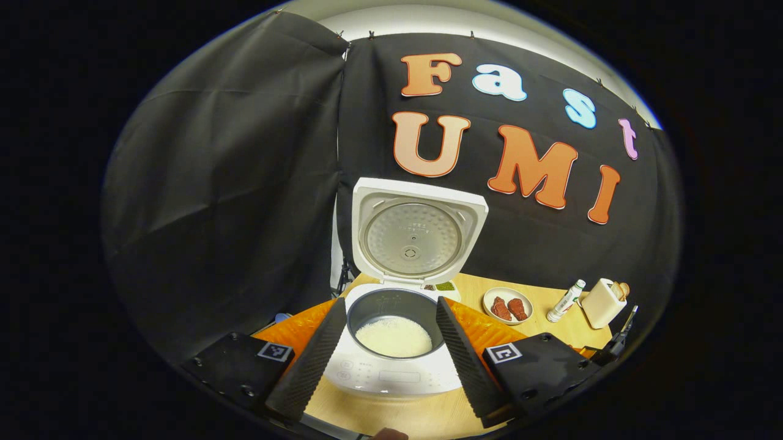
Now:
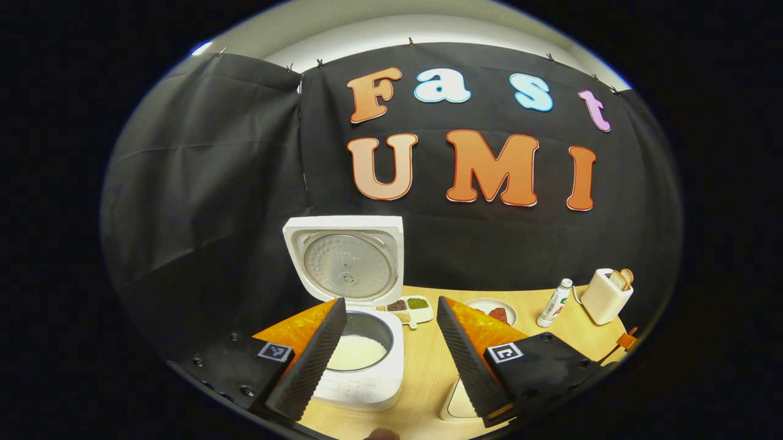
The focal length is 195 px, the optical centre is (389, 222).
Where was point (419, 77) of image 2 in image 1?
[479, 68]
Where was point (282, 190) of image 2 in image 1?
[313, 151]
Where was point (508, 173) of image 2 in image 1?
[546, 175]
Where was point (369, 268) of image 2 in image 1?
[437, 244]
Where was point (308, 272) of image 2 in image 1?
[366, 241]
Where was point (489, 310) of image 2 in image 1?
[508, 300]
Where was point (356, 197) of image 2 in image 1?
[390, 169]
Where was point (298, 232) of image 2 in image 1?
[373, 195]
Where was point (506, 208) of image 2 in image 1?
[538, 206]
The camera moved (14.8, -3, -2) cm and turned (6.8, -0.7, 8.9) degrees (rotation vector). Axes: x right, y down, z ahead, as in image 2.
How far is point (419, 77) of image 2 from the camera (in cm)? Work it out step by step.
Same point in image 1: (479, 68)
Lens distortion: too large to triangulate
Estimated depth ~ 61.2 cm
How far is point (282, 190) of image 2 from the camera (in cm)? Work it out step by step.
Same point in image 1: (313, 151)
Lens distortion: too large to triangulate
Estimated depth ~ 85.9 cm
